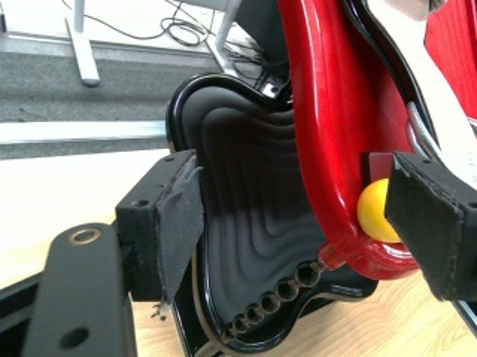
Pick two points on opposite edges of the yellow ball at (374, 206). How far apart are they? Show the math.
Real size ≈ 2.8 cm
Edge pixels: (370, 184), (381, 241)
Apparent size = √((381 − 370)² + (241 − 184)²) = 58 px
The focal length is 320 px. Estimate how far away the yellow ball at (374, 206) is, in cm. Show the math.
Distance from the camera = focal length × real size ÷ apparent size = 320 × 2.8 ÷ 58 = 15.4 cm
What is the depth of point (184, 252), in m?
0.092
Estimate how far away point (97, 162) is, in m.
0.481
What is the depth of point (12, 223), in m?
0.382
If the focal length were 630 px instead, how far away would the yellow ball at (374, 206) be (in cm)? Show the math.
Distance from the camera = focal length × real size ÷ apparent size = 630 × 2.8 ÷ 58 = 30.4 cm
